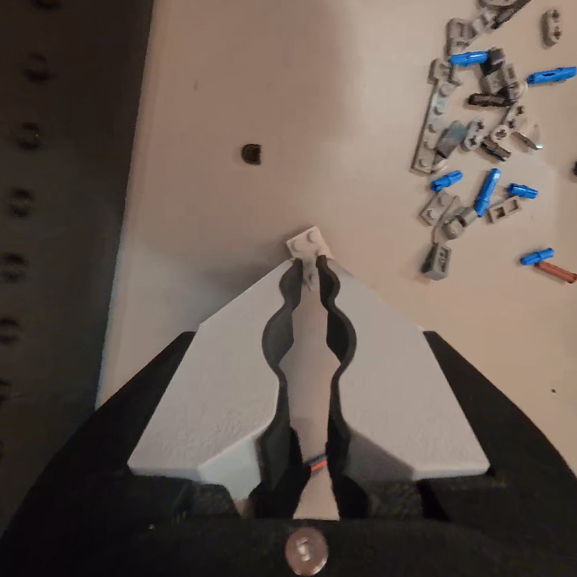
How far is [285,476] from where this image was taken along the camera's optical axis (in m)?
0.173

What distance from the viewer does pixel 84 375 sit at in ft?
0.479

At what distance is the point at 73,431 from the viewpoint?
0.146 m

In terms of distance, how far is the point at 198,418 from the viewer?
7.2 centimetres

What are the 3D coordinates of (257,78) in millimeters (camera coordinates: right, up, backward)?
(-12, 86, -154)

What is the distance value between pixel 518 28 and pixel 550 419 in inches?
7.90

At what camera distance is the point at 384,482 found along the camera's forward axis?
0.066 m

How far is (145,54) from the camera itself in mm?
142

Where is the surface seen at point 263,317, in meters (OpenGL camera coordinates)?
(-0.006, -0.008, -0.100)

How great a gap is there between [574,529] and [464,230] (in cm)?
14.6

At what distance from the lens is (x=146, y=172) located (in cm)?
15.2

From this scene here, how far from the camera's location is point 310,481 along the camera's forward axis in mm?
177

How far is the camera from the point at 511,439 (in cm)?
6.5

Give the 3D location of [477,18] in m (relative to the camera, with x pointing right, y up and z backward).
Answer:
(0.085, 0.120, -0.162)
